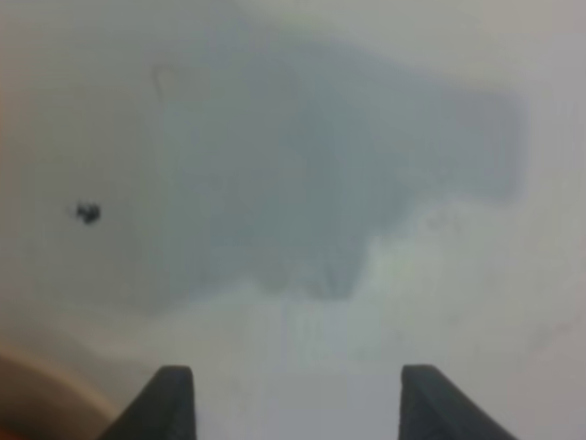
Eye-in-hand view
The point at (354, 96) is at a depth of 0.158 metres.
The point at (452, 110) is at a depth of 0.161 metres.
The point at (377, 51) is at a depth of 0.155 metres.
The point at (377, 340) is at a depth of 0.179 metres.
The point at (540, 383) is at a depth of 0.187 metres.
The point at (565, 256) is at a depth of 0.176 metres.
